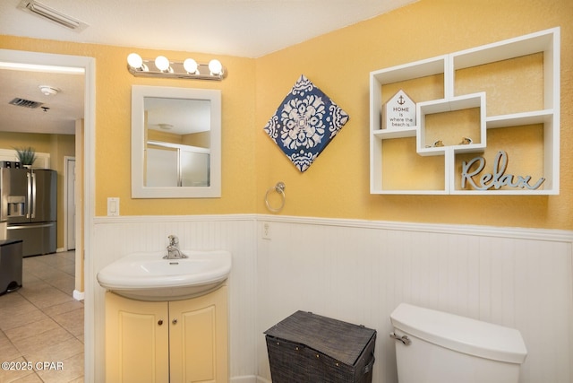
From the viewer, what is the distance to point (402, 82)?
1.42 meters

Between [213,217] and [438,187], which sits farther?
[213,217]

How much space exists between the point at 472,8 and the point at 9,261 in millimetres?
5140

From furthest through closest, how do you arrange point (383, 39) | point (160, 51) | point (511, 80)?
1. point (160, 51)
2. point (383, 39)
3. point (511, 80)

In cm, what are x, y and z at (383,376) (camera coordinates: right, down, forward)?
(49, 94, 143)

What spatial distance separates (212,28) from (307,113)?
2.34 ft

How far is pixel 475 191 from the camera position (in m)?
1.13

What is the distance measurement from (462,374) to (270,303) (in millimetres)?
1121

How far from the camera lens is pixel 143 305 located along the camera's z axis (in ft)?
5.01

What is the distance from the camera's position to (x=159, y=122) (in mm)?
1810

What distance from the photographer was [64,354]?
2.20 meters

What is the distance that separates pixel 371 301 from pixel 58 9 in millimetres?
2183

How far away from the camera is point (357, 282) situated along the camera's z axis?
154cm

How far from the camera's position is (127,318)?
152cm

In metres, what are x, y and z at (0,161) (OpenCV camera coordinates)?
(-4.95, -0.53, 4.88)

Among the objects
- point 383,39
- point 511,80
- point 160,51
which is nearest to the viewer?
point 511,80

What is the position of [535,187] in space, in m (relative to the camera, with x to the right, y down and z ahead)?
(0.94, -0.02, 1.06)

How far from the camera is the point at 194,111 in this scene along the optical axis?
184cm

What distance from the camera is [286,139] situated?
178cm

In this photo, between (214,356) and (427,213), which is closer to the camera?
(427,213)

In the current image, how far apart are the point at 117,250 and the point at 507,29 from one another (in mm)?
2317

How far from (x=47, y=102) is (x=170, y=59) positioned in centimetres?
197
